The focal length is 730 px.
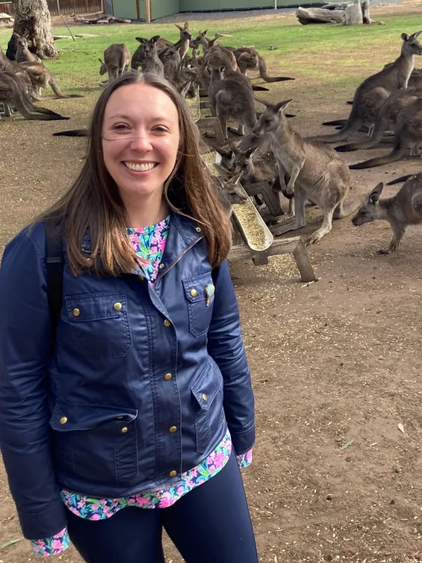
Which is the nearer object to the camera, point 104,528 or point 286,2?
point 104,528

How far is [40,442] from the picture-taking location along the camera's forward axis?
2255mm

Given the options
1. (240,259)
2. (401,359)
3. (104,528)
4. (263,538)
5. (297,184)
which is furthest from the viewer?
(297,184)

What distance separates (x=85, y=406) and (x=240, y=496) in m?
0.62

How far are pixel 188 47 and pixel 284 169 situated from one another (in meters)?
9.10

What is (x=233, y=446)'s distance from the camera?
8.70 ft

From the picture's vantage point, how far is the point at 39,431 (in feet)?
7.38

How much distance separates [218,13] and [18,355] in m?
32.9

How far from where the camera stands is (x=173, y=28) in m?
28.0

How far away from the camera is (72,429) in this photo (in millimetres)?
2227

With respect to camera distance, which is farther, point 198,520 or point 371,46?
point 371,46

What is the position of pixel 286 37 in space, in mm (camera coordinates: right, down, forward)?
(2361, -7709, 22479)

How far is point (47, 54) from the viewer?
2037 centimetres

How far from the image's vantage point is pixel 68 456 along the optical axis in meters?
2.30

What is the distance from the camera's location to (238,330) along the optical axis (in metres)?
2.59

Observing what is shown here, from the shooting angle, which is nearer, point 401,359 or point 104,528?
point 104,528

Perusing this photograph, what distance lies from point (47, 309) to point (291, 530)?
213 centimetres

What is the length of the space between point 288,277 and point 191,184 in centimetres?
460

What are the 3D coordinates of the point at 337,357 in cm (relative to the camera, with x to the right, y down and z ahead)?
(93, 56, 534)

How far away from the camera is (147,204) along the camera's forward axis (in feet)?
7.74

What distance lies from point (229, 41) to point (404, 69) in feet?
38.7

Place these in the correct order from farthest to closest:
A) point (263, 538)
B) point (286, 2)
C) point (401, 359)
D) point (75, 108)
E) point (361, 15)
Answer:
point (286, 2) → point (361, 15) → point (75, 108) → point (401, 359) → point (263, 538)

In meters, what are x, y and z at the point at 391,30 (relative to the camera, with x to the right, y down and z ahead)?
(5.62, -7.85, 22.00)
